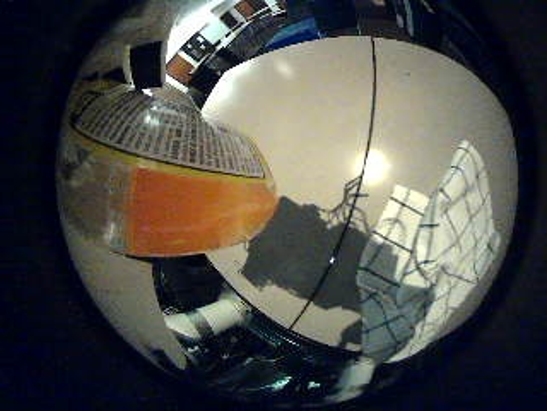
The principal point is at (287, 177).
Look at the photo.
pixel (329, 256) depth estimate (inches): 6.9
straight-line distance pixel (238, 283) to pixel (392, 192) (inches): 14.4
camera proximity pixel (363, 122) vs pixel (368, 273): pixel (368, 273)
pixel (392, 192) distance from lens (inches): 6.4
